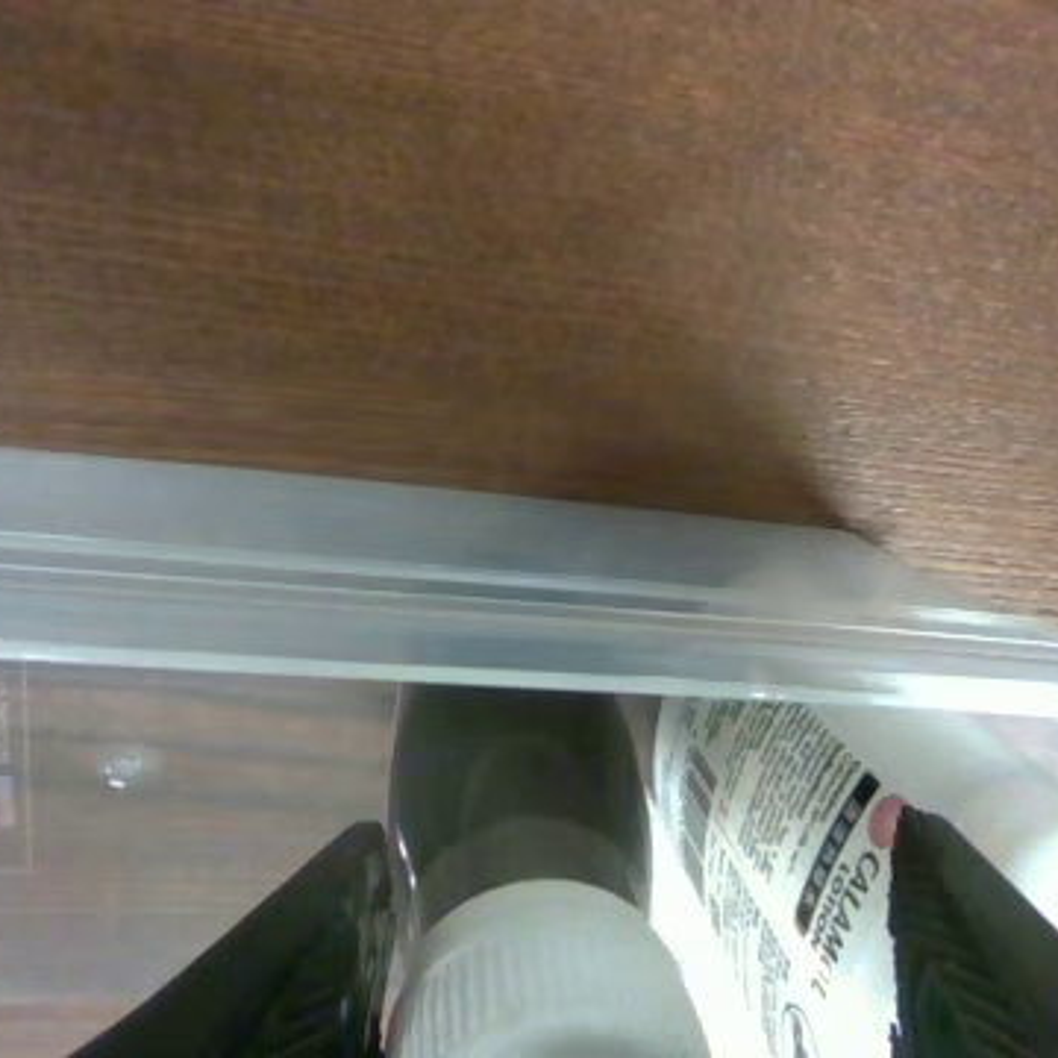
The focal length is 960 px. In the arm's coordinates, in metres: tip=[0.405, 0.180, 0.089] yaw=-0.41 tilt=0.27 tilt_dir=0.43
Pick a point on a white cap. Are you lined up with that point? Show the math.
White cap: pixel (545, 971)
Where the gripper would land: (603, 875)
Error right in the image ≈ -0.007 m
Error up in the image ≈ -0.002 m
Image right, in the arm's axes = (cos(yaw), sin(yaw)) = (cos(-0.41), sin(-0.41)) = (0.917, -0.399)
Image up, in the arm's axes = (-sin(yaw), cos(yaw)) = (0.399, 0.917)
Move = error right × image right + error up × image up = -0.007 × (0.917, -0.399) + (-0.002) × (0.399, 0.917) = (-0.007, 0.001) m
Target = tip + move = (0.405, 0.180) + (-0.007, 0.001) = (0.398, 0.181) m
Distance to move = √((-0.007)² + 0.001²) = 0.007 m
Lined up (within 0.02 m)? 0.007 < 0.02, so yes
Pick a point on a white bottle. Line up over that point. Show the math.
White bottle: pixel (786, 780)
Where the gripper would land: (603, 875)
Error right in the image ≈ 0.033 m
Error up in the image ≈ -0.010 m (measured parallel to the ground, though from here the point appears above the landing spot)
Image right, in the arm's axes = (cos(yaw), sin(yaw)) = (cos(-0.41), sin(-0.41)) = (0.917, -0.399)
Image up, in the arm's axes = (-sin(yaw), cos(yaw)) = (0.399, 0.917)
Move = error right × image right + error up × image up = 0.033 × (0.917, -0.399) + (-0.010) × (0.399, 0.917) = (0.026, -0.022) m
Target = tip + move = (0.405, 0.180) + (0.026, -0.022) = (0.431, 0.158) m
Distance to move = √(0.026² + (-0.022)²) = 0.034 m
Already lined up (within 0.02 m)? 0.034 ≥ 0.02, so no
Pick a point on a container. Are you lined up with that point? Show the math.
Container: pixel (10, 589)
Where the gripper would land: (603, 875)
Error right in the image ≈ -0.051 m
Error up in the image ≈ 0.032 m
Image right, in the arm's axes = (cos(yaw), sin(yaw)) = (cos(-0.41), sin(-0.41)) = (0.917, -0.399)
Image up, in the arm's axes = (-sin(yaw), cos(yaw)) = (0.399, 0.917)
Move = error right × image right + error up × image up = -0.051 × (0.917, -0.399) + 0.032 × (0.399, 0.917) = (-0.034, 0.050) m
Target = tip + move = (0.405, 0.180) + (-0.034, 0.050) = (0.371, 0.230) m
Distance to move = √((-0.034)² + 0.050²) = 0.060 m
Lined up (within 0.02 m)? 0.060 ≥ 0.02, so no
